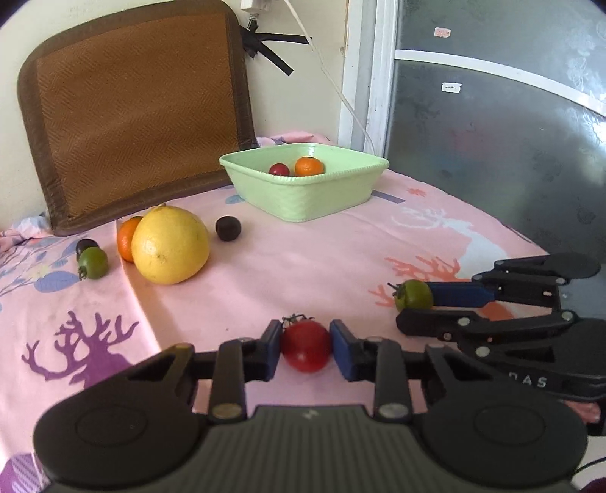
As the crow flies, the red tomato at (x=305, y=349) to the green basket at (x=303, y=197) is 17.1 cm.
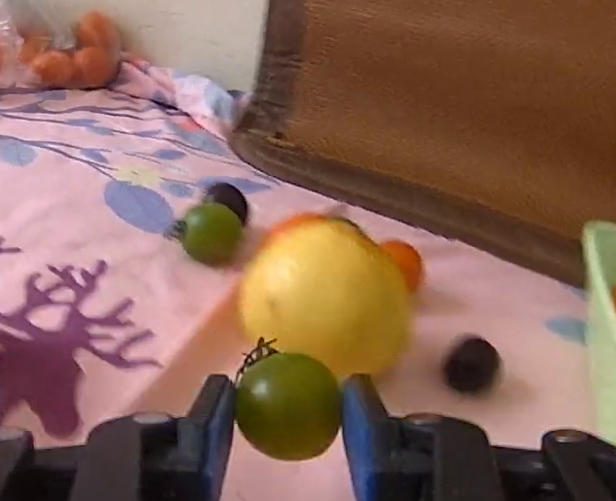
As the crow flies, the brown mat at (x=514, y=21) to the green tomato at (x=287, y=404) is 39.0 cm.
